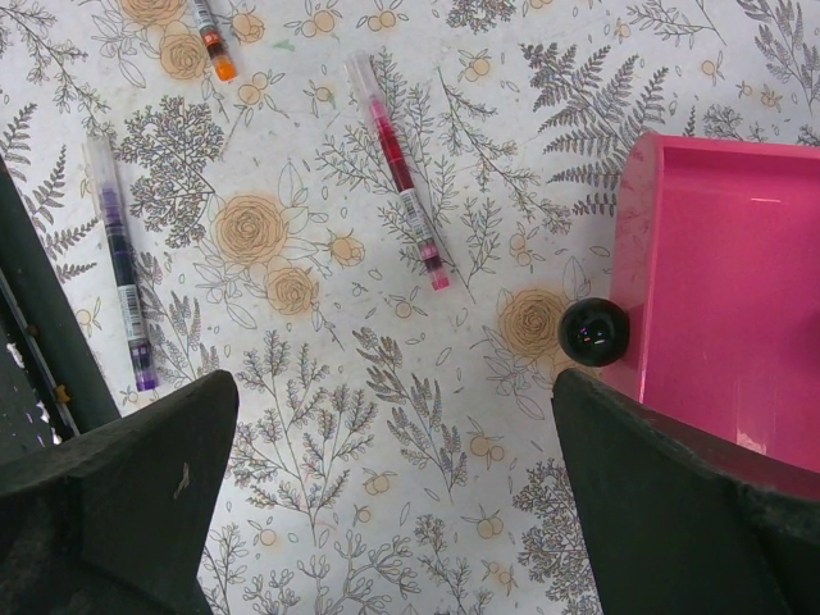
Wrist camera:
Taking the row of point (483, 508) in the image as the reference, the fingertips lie above it.
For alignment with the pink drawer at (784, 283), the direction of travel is right.
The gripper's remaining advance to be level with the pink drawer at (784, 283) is 9cm.
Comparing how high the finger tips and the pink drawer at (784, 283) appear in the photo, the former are lower.
